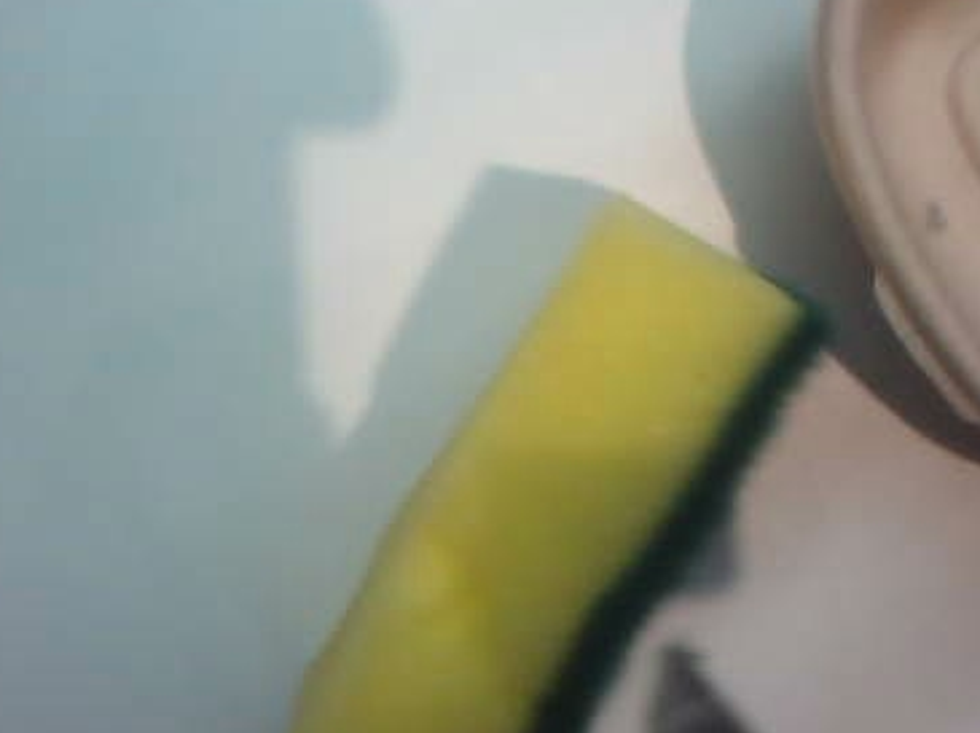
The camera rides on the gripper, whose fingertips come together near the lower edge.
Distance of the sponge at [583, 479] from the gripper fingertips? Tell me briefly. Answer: About 8.0 cm.
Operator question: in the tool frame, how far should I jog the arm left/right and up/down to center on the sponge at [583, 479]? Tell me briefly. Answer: You'd move 3.2 cm right and 3.3 cm down.
